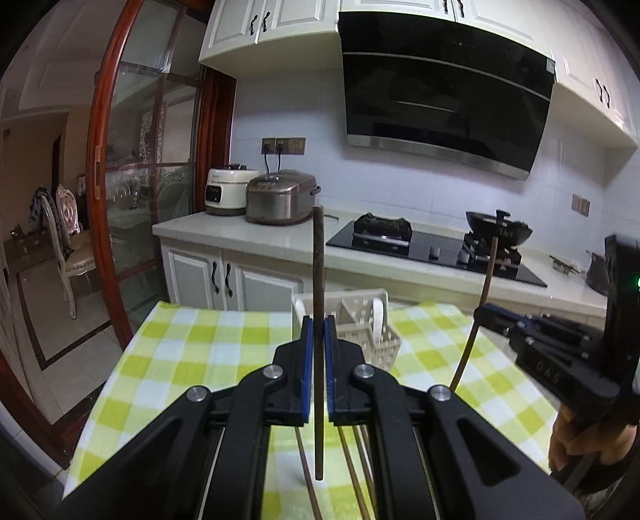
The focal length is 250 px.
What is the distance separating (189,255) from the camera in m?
0.914

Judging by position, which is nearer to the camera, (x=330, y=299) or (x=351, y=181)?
(x=330, y=299)

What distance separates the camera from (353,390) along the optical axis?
71mm

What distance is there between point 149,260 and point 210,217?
0.431 m

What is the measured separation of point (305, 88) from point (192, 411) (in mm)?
1428

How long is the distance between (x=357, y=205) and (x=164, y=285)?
1.182 metres

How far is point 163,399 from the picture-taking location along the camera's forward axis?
0.286m

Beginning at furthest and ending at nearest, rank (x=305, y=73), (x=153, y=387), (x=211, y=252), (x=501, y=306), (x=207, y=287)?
(x=305, y=73)
(x=207, y=287)
(x=211, y=252)
(x=501, y=306)
(x=153, y=387)

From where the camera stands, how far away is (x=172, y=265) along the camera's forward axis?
972 millimetres

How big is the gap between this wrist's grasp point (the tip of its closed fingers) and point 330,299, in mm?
229

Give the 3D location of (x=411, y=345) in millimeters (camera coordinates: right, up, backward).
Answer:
(197, -174, -480)

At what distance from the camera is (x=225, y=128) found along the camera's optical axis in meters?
1.252

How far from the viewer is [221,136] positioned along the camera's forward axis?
1270mm

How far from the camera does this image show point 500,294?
22.48 inches

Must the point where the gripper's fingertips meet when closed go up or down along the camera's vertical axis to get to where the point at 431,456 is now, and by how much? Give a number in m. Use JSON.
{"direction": "down", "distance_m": 0.020}

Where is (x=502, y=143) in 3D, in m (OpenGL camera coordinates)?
(0.804, 0.523, -0.762)

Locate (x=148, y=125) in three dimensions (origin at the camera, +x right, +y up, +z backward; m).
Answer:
(-0.837, 0.674, -0.853)

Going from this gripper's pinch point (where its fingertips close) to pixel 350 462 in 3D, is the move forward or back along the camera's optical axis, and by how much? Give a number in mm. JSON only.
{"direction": "forward", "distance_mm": 107}

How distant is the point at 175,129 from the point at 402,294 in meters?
1.365

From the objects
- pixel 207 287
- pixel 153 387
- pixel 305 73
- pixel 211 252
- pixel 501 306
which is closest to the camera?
pixel 153 387

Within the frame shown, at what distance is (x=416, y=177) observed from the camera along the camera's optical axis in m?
1.088

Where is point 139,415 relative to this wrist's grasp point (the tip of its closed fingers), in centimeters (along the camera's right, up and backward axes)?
(-26.7, -19.2, -11.1)

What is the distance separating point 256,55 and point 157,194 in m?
0.873

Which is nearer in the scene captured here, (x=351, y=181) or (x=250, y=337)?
(x=250, y=337)

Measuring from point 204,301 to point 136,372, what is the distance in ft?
2.214

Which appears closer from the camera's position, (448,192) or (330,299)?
(330,299)

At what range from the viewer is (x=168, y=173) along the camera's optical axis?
3.606 feet
